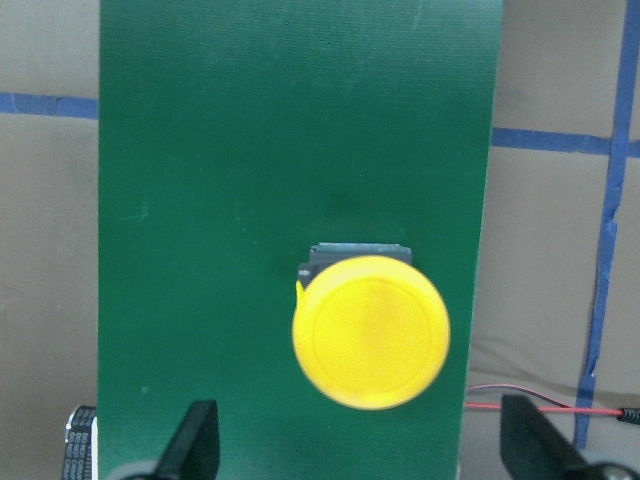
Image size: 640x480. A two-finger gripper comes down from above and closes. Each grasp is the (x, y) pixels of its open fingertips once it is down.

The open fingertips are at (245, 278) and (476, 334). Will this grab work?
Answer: Yes

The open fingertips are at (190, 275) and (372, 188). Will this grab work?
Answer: No

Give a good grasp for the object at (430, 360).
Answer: [[271, 347], [451, 269]]

